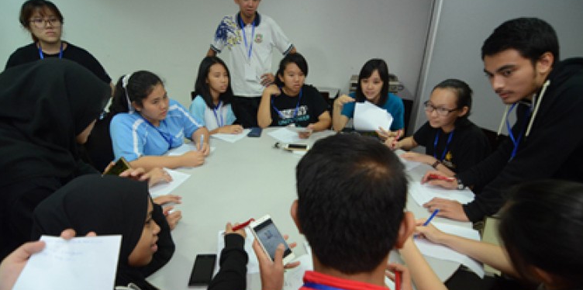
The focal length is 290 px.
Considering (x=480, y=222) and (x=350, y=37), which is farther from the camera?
(x=350, y=37)

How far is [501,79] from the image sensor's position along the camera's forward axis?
1207 mm

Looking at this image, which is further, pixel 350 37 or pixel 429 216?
pixel 350 37

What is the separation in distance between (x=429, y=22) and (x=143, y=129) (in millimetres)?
3318

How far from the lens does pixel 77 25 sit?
3698 millimetres

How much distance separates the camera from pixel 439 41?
3.01 meters

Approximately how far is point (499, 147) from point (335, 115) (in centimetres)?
119

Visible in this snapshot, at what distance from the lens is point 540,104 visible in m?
1.16

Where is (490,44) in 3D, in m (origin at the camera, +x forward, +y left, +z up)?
(1.21, -0.81, 0.41)

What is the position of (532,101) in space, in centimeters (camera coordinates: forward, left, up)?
(123, -100, 18)

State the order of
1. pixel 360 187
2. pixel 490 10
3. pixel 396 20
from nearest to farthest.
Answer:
pixel 360 187, pixel 490 10, pixel 396 20

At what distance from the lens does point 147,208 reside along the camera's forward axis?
90 centimetres

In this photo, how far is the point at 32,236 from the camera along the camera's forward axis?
2.56 ft

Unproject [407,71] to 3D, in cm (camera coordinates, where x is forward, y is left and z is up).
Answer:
(372, -147, 93)

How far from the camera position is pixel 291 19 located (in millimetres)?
3617

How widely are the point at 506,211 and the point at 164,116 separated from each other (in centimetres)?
176

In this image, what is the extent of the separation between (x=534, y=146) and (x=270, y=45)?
2297mm

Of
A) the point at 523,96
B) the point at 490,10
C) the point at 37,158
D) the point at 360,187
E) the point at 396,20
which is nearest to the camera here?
the point at 360,187

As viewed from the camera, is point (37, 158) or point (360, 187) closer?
point (360, 187)

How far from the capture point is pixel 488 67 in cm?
125

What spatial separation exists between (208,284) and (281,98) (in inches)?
71.0

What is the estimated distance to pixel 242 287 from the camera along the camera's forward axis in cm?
85

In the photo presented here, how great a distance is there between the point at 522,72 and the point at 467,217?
0.62 meters
